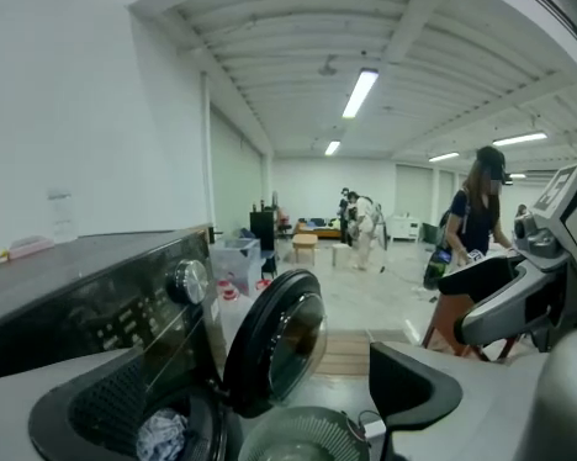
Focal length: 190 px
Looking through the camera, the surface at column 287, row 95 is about two hundred sixty-nine centimetres away.
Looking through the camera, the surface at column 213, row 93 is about two hundred five centimetres away.
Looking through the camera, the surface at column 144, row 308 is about fourteen centimetres away.
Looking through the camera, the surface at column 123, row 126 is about seventy-nine centimetres away.
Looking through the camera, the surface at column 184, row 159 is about one hundred forty-four centimetres away.
